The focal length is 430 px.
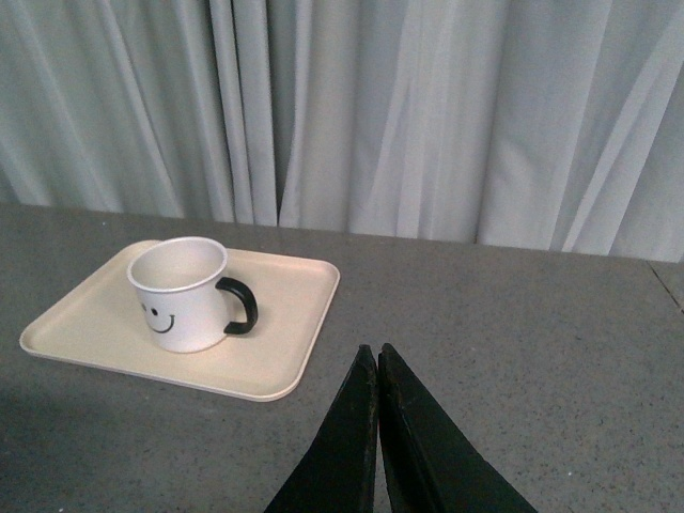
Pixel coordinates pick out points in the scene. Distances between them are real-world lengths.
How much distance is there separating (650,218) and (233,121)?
0.550 m

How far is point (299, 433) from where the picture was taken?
352mm

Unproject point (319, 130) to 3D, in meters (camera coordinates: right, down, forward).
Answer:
(-0.031, -0.175, 0.569)

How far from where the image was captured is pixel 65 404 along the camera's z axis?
37.6 centimetres

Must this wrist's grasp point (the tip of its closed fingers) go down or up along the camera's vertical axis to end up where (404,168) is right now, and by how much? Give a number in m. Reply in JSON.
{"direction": "up", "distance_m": 0.143}

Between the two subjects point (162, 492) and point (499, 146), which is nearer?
point (162, 492)

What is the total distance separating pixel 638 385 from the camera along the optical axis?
1.280ft

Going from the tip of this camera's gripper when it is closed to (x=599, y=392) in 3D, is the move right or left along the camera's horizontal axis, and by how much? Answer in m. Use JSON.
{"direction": "right", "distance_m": 0.225}

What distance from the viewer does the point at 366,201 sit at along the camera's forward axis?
59.6 cm

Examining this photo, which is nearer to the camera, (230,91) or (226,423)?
(226,423)

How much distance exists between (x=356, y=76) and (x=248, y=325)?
1.064 feet

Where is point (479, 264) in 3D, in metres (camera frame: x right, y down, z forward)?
(0.182, 0.004, 0.566)

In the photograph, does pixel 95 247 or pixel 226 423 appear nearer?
pixel 226 423

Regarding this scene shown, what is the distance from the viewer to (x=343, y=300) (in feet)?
1.653

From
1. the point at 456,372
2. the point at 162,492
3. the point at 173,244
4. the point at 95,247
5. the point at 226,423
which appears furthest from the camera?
the point at 95,247

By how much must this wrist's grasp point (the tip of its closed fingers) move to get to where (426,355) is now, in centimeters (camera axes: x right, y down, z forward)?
(7.7, 7.1, 32.5)

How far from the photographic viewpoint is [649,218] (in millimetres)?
529

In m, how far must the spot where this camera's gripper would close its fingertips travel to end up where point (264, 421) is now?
0.294

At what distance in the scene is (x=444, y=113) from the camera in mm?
516

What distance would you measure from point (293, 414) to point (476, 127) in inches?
16.03

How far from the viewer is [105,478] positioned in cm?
31.9

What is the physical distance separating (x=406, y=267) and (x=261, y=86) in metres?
0.298

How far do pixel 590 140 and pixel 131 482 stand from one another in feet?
1.844

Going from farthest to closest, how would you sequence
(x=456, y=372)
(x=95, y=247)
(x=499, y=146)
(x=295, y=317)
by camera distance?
(x=95, y=247) → (x=499, y=146) → (x=295, y=317) → (x=456, y=372)

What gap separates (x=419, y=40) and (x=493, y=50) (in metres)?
0.093

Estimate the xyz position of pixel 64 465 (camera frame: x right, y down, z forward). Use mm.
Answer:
(-216, 158, 327)

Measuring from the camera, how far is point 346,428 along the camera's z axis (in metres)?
0.071
